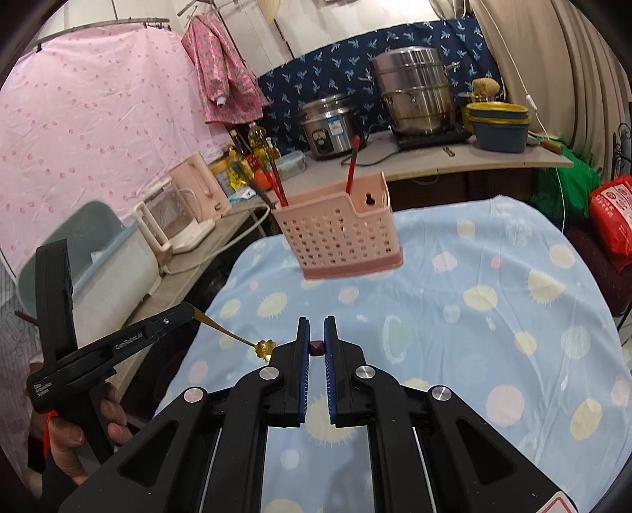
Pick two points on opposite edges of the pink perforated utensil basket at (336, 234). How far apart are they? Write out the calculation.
Real size ≈ 15.7 cm
Opposite edges: (326, 186), (348, 276)
Apparent size = √((348 - 326)² + (276 - 186)²) = 93 px
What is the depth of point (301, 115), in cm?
87.6
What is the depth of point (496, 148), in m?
0.54
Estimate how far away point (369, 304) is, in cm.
35.0
